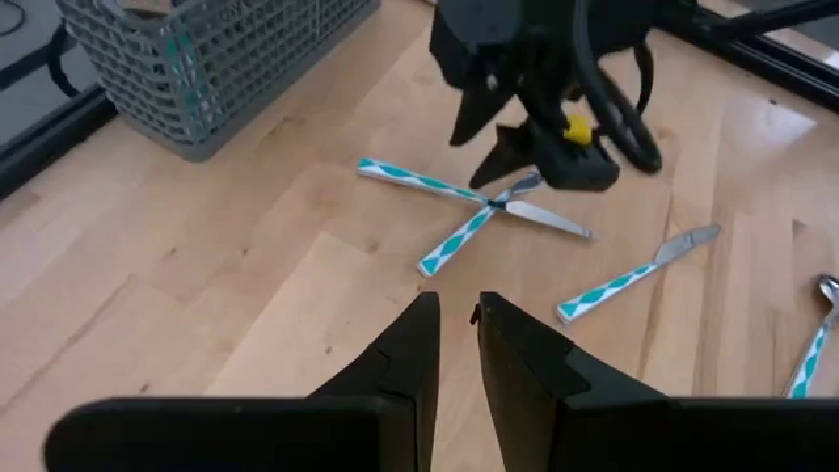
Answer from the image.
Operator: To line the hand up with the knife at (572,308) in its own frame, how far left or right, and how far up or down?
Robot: 0.11 metres right, 0.12 metres down
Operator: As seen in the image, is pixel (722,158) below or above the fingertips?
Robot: above
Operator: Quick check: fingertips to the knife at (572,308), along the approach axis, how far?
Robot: roughly 0.21 metres
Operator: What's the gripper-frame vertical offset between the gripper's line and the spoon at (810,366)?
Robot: 0.18 metres down
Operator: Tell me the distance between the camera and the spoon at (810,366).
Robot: roughly 0.37 metres
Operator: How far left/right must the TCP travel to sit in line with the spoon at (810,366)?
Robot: 0.33 metres right
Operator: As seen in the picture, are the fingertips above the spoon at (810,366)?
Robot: yes
